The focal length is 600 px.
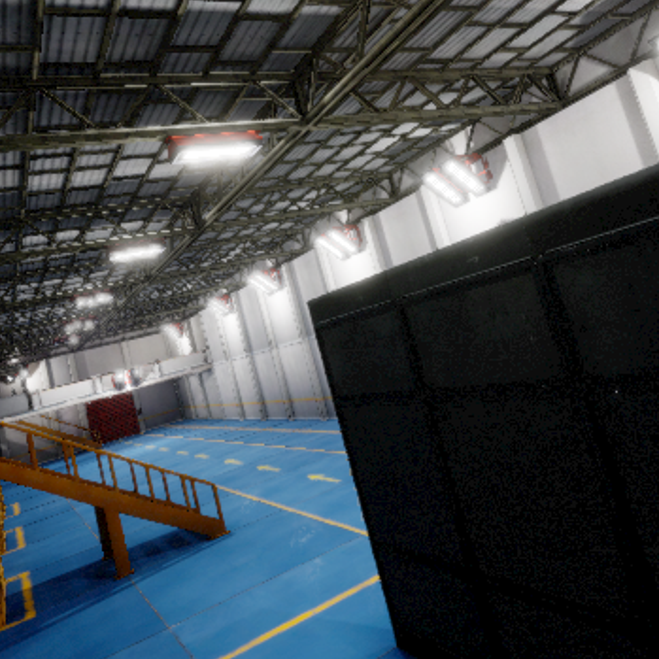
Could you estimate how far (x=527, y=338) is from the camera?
5143mm

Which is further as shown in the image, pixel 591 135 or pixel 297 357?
pixel 297 357

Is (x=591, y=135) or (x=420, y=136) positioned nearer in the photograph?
(x=591, y=135)

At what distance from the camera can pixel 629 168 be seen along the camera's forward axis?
46.0 ft

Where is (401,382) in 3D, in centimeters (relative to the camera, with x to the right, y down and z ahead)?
(80, 54, 690)

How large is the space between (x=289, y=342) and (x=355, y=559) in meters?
21.2

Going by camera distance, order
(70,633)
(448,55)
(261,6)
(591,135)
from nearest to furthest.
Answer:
1. (261,6)
2. (70,633)
3. (448,55)
4. (591,135)

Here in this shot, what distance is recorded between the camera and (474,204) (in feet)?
60.7

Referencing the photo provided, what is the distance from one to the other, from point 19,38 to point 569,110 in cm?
1264

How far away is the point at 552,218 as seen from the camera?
454 centimetres

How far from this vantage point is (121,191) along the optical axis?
52.4 ft

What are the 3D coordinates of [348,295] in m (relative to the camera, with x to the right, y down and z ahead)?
(0.22, -0.45, 7.33)

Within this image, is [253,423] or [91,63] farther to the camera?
[253,423]

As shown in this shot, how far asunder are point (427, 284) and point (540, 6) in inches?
341

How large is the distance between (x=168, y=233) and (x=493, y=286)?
13983 millimetres

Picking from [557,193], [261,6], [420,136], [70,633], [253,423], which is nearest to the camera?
[261,6]

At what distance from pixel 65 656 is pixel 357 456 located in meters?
6.70

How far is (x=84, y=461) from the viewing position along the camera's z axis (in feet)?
138

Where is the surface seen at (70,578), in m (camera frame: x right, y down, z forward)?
(-6.23, 5.85, 15.31)

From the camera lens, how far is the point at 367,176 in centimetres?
2124

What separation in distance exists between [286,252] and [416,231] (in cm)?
832

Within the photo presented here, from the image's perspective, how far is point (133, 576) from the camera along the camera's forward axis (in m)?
14.1

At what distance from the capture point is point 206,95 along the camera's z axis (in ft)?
37.5
